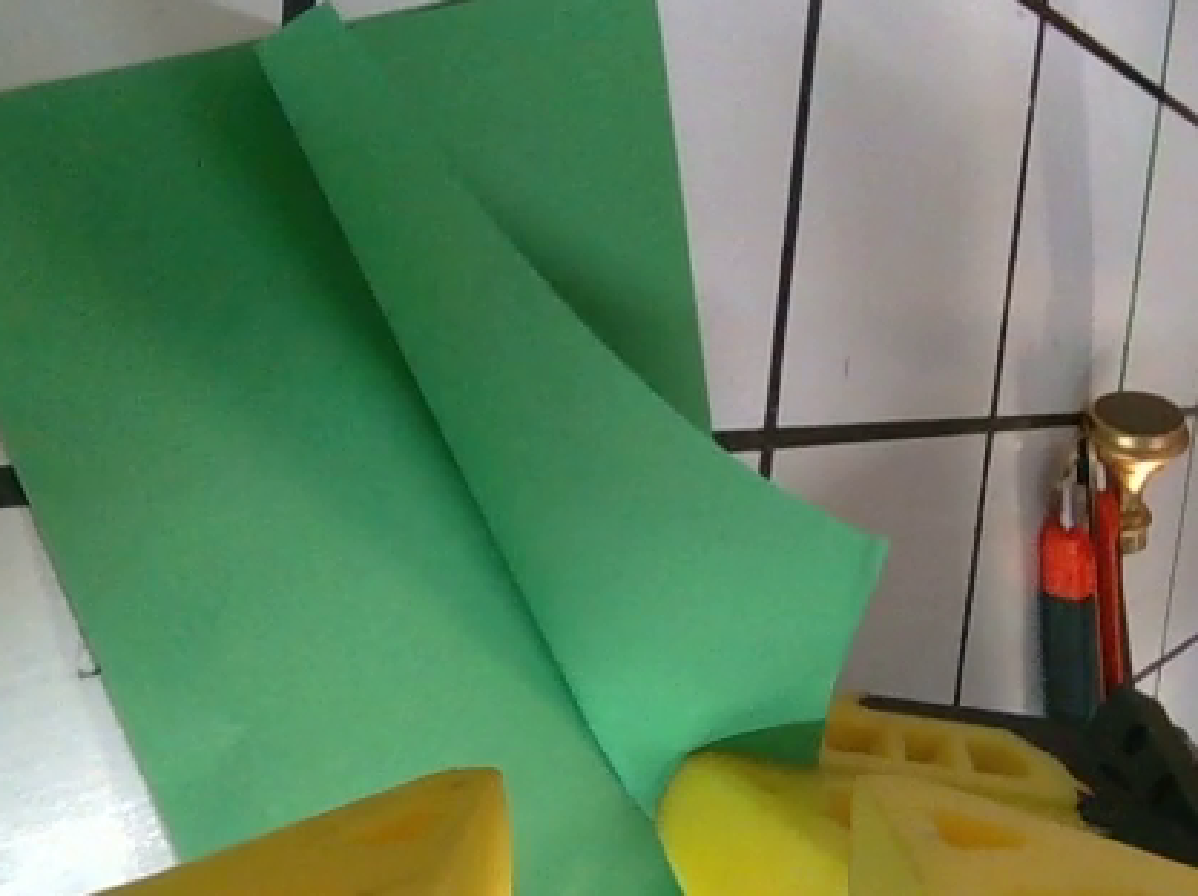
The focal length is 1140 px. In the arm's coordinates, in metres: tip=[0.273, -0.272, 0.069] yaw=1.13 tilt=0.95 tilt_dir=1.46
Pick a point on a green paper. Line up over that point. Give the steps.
Green paper: pixel (308, 621)
Going straight down, the gripper lands at: (268, 657)
Offset right in the picture: about 0.005 m
Offset up in the picture: about 0.003 m
Picture right, in the arm's axes = (cos(yaw), sin(yaw)) = (cos(1.13), sin(1.13)) = (0.427, 0.904)
Picture up, in the arm's axes = (-sin(yaw), cos(yaw)) = (-0.904, 0.427)
Move = offset right * picture right + offset up * picture up = 0.005 * (0.427, 0.904) + 0.003 * (-0.904, 0.427) = (-0.001, 0.006) m
New position = tip + move = (0.273, -0.272) + (-0.001, 0.006) = (0.272, -0.266) m
Distance to move = sqrt((-0.001)^2 + 0.006^2) = 0.006 m
Lined up already (within 0.02 m)? 0.006 < 0.02, so yes
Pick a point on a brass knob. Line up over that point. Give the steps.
Brass knob: pixel (1139, 435)
Going straight down, the gripper lands at: (268, 657)
Offset right in the picture: about 0.256 m
Offset up in the picture: about -0.015 m, ignoring height (the point only appears above the landing spot because of the viewpoint)
Picture right, in the arm's axes = (cos(yaw), sin(yaw)) = (cos(1.13), sin(1.13)) = (0.427, 0.904)
Picture up, in the arm's axes = (-sin(yaw), cos(yaw)) = (-0.904, 0.427)
Move = offset right * picture right + offset up * picture up = 0.256 * (0.427, 0.904) + (-0.015) * (-0.904, 0.427) = (0.123, 0.225) m
New position = tip + move = (0.273, -0.272) + (0.123, 0.225) = (0.396, -0.047) m
Distance to move = sqrt(0.123^2 + 0.225^2) = 0.256 m
Lined up already (within 0.02 m)? 0.256 >= 0.02, so no
